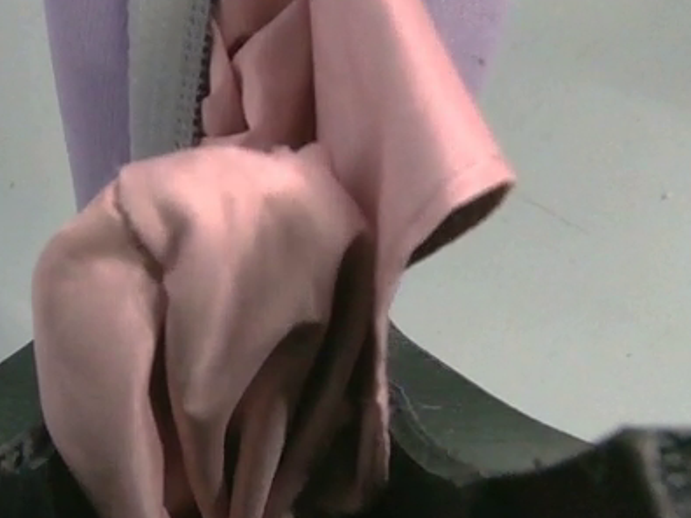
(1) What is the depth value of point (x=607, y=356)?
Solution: 32.4 centimetres
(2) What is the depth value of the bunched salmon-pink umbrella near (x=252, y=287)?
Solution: 7.1 centimetres
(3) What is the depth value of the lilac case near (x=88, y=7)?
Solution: 8.3 centimetres
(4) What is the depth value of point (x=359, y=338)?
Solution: 7.9 centimetres
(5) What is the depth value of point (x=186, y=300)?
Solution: 7.0 centimetres
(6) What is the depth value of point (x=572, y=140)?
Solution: 32.5 centimetres
